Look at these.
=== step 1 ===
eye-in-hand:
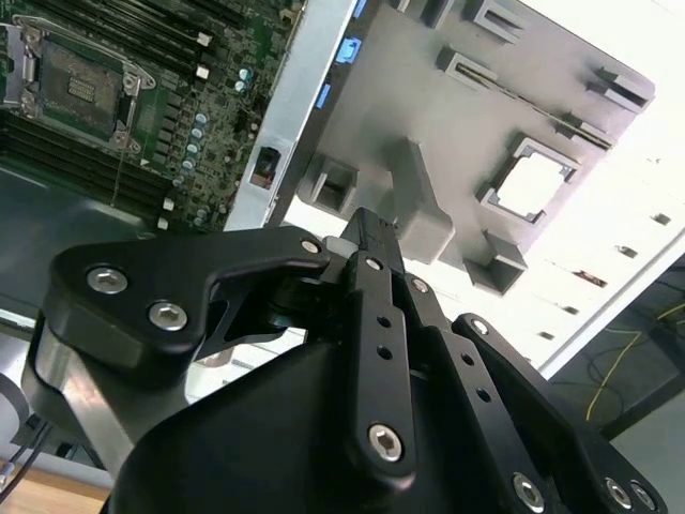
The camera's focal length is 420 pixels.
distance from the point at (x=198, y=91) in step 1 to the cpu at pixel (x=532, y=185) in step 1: 10.9 in
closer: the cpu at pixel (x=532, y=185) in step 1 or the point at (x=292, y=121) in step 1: The point at (x=292, y=121) in step 1
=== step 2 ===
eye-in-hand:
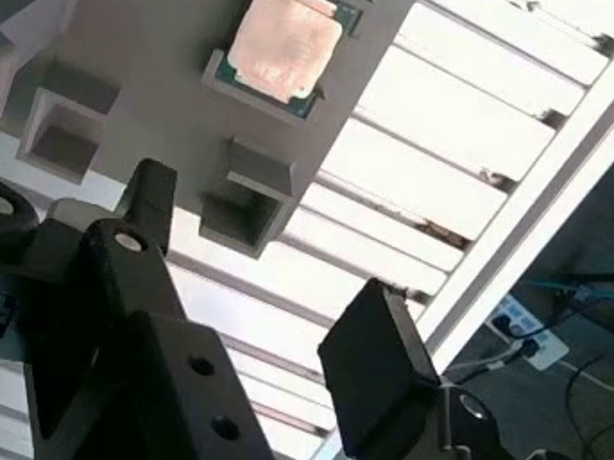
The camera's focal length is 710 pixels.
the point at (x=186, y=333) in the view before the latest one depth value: 2.8 in
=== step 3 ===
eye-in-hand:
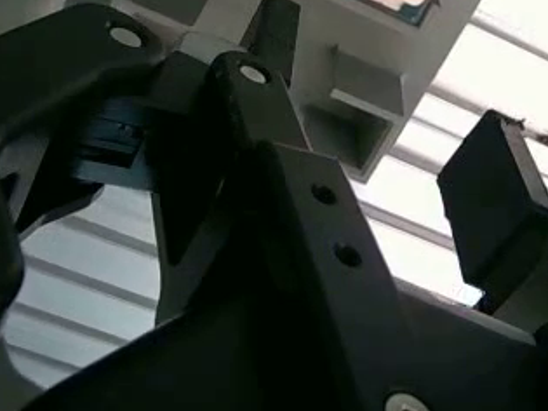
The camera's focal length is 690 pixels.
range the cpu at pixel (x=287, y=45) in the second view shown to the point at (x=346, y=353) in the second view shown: 8.3 in
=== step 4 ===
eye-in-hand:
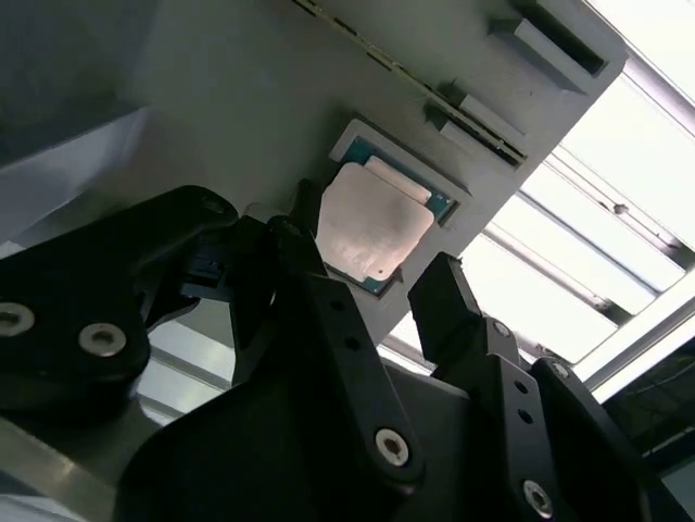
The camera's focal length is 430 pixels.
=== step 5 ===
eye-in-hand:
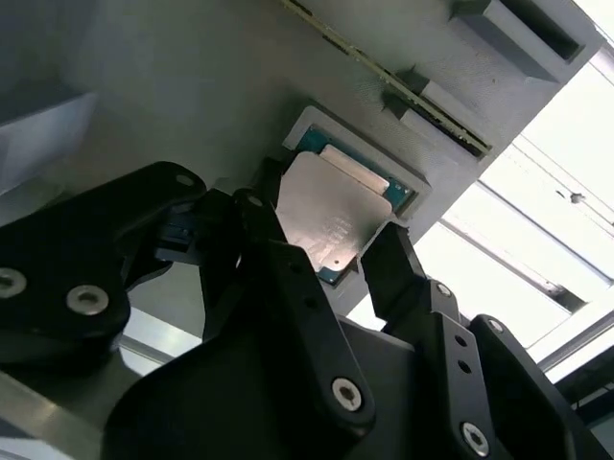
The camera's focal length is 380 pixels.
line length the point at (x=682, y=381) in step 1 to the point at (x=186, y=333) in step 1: 81.5 in
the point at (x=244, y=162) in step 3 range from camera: 3.7 in
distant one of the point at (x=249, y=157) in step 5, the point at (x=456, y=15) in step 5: The point at (x=249, y=157) in step 5
